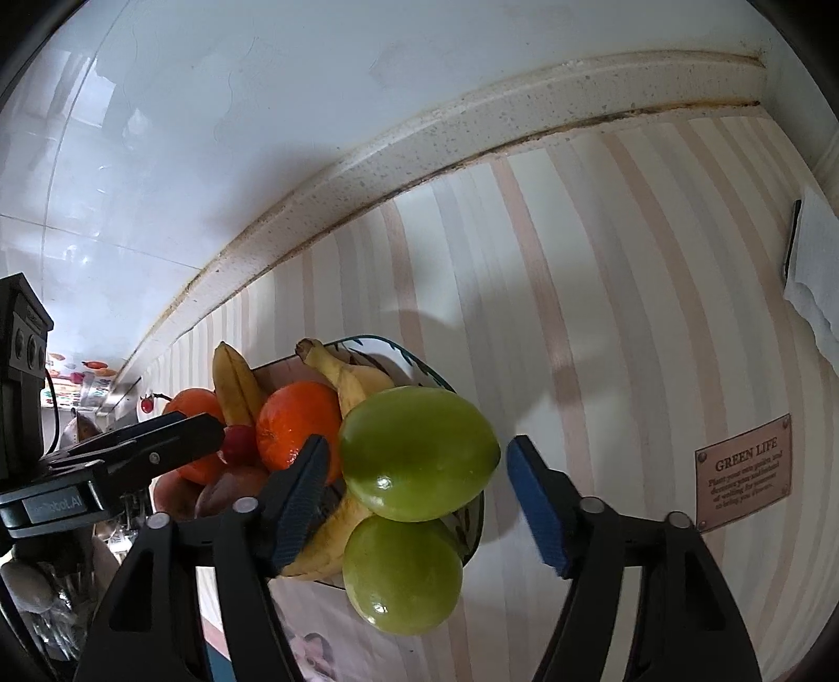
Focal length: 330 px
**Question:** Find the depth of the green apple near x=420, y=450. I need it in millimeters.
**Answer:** 101

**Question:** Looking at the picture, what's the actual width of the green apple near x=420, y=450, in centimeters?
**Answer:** 6

